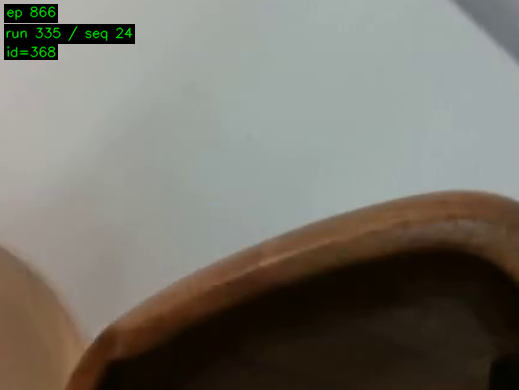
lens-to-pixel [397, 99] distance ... 529 millimetres.
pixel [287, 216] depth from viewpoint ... 463 millimetres.
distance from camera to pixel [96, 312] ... 400 millimetres.
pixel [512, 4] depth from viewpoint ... 597 millimetres.
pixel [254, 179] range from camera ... 463 millimetres.
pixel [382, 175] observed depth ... 501 millimetres.
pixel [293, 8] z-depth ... 521 millimetres.
